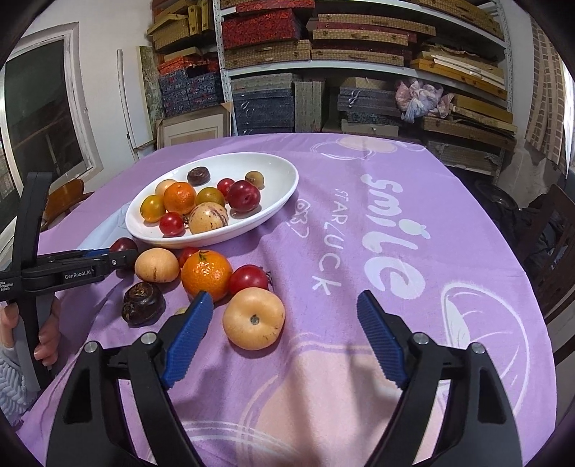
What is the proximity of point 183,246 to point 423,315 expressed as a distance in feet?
0.770

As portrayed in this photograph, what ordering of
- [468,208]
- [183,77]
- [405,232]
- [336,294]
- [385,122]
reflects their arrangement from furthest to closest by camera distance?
[183,77], [385,122], [468,208], [405,232], [336,294]

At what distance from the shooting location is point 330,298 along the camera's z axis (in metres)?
0.180

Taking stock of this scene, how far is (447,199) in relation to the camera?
0.958 ft

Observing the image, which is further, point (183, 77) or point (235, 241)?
point (183, 77)

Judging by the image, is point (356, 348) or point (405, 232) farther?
point (405, 232)

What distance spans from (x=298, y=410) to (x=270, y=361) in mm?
42

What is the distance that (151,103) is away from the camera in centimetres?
125.4

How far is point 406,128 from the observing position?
105.8cm

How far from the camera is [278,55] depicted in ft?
3.142

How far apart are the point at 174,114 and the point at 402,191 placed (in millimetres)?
1760

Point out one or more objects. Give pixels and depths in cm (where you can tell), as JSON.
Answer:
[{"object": "mandarin", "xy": [206, 275], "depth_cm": 16.8}, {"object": "wooden chair", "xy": [561, 252]}, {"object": "dark wrinkled fruit", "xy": [143, 304], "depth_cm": 15.9}, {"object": "pale round fruit", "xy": [253, 318], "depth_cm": 14.1}, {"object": "red tomato", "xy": [248, 278], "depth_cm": 16.9}]

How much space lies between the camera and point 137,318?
15.3 cm

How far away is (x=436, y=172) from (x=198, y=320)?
50.2 centimetres

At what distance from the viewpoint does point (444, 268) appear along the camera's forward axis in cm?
18.9

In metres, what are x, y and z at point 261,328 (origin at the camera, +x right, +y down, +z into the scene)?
(-0.015, 0.061, 0.138)

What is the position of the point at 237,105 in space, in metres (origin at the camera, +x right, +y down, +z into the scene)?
(-0.303, -0.865, 1.246)

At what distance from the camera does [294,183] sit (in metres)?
0.272
